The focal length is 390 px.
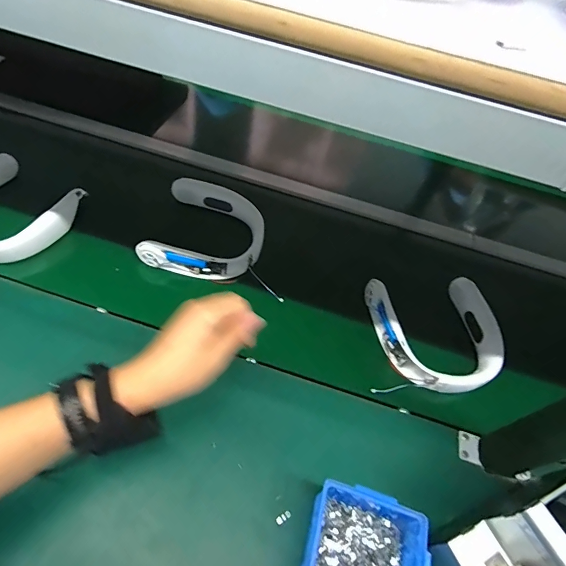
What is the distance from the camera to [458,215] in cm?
152.4

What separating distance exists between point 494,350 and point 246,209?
50.5cm

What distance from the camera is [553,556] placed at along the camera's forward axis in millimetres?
396

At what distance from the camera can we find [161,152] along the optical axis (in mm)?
923

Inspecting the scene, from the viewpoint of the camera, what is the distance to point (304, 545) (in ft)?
1.535

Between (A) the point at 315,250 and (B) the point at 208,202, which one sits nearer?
(B) the point at 208,202

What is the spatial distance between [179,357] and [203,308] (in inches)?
2.31

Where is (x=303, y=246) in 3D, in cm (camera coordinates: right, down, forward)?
(5.0, -9.3, 97.0)

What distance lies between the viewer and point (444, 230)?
2.934 ft

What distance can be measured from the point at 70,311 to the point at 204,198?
329 millimetres

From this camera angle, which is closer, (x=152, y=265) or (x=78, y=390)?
(x=78, y=390)

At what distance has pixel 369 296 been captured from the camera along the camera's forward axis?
69.8 centimetres

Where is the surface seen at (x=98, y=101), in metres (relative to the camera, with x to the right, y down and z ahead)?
(-0.522, -0.513, 1.055)

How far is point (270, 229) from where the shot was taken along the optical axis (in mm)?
971

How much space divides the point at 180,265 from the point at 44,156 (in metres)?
0.816

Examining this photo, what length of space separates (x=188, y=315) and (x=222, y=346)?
1.98 inches

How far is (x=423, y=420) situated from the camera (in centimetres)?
60.7

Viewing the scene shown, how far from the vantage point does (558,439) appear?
0.479m

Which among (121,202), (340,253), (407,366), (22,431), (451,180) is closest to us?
(22,431)

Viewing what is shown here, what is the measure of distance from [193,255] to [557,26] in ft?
1.705

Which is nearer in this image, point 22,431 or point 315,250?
point 22,431

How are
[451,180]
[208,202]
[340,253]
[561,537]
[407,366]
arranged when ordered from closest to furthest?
[561,537] → [407,366] → [208,202] → [340,253] → [451,180]

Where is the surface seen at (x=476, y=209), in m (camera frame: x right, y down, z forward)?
(0.723, -0.279, 1.501)
